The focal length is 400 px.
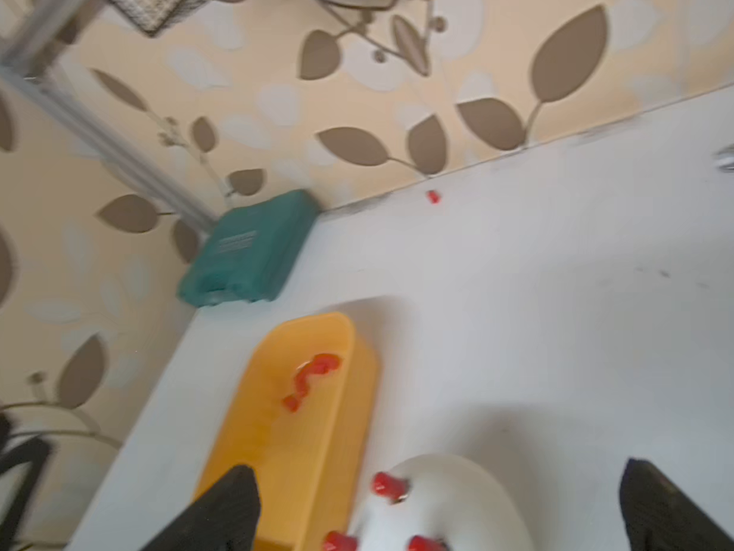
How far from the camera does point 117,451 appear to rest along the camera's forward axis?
0.781 metres

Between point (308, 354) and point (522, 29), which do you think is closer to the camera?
point (522, 29)

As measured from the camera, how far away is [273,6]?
504 mm

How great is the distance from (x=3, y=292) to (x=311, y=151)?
492mm

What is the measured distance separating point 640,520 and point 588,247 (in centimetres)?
34.7

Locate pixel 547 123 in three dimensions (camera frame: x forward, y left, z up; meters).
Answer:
(0.490, -0.239, 0.187)

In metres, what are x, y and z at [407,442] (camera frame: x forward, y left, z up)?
(0.398, -0.043, -0.152)

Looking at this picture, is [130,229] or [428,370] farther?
[130,229]

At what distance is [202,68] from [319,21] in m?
0.215

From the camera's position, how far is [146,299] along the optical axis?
837 mm

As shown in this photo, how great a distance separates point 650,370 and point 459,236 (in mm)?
270

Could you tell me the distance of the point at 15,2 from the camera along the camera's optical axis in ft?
2.109

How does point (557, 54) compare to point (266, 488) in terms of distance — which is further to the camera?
point (266, 488)

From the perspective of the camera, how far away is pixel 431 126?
0.557 meters

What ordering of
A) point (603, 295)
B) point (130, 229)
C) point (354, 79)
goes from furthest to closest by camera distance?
point (130, 229)
point (354, 79)
point (603, 295)

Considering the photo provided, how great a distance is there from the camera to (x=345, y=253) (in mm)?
648

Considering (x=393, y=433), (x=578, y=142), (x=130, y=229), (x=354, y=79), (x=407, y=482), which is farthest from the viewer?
(x=130, y=229)

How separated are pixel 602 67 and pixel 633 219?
181 millimetres

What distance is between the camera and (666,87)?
15.92 inches

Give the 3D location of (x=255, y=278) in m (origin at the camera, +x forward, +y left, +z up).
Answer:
(0.661, 0.166, -0.003)

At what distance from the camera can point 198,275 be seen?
804 millimetres

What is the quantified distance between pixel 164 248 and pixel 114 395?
0.261 meters

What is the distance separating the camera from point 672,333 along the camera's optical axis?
0.289m
